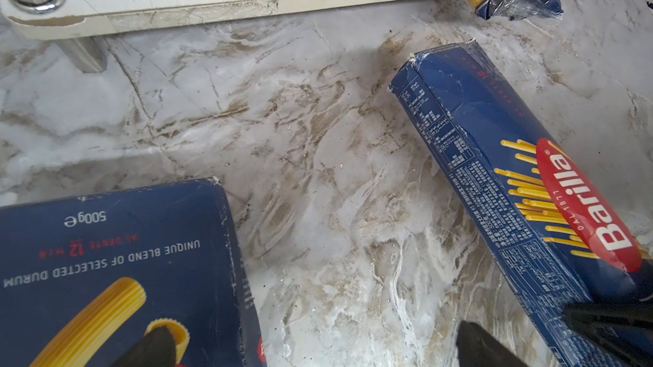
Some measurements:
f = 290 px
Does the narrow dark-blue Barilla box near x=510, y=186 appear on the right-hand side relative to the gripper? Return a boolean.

true

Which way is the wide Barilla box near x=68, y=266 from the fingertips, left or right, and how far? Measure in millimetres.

123 mm to the left

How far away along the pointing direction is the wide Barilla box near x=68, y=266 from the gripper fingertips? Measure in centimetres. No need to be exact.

5 cm

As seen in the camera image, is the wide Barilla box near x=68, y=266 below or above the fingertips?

above

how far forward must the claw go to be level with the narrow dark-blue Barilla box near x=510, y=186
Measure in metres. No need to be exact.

0.10 m

